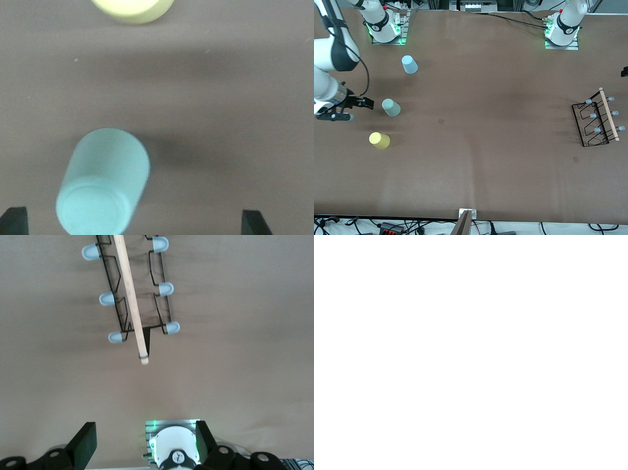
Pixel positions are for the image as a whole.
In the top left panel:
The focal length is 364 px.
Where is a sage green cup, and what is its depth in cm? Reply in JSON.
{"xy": [102, 183], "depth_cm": 26.3}
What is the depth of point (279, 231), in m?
0.361
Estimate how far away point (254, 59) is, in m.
0.324
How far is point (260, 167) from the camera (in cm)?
34.6
